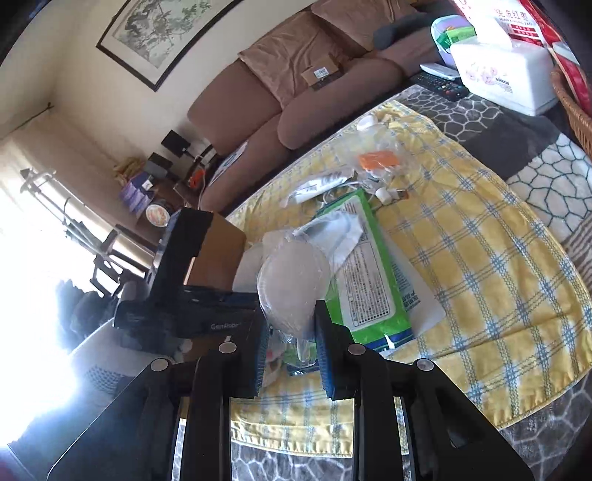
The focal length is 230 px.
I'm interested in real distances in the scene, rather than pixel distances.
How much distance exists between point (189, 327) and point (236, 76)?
162.9cm

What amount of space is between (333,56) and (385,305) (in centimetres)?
107.7

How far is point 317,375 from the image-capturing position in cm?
19.5

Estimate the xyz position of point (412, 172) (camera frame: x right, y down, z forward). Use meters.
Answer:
(0.155, -0.093, 0.250)

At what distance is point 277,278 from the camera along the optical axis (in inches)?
4.55

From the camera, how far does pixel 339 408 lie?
159mm

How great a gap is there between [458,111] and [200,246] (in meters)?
0.41

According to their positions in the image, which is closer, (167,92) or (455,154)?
(455,154)

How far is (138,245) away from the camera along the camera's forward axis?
1261 mm

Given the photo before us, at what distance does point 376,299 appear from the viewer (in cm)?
18.5

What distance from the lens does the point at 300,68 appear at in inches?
40.72

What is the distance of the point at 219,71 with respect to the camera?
1285 millimetres

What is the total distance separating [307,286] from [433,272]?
13.3cm

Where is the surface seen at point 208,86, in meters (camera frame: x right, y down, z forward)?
(-0.596, -1.144, 1.268)

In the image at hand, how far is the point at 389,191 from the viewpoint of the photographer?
9.91 inches

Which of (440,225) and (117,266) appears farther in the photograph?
(117,266)

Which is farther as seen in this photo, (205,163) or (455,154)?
(205,163)

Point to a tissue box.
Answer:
(503, 74)
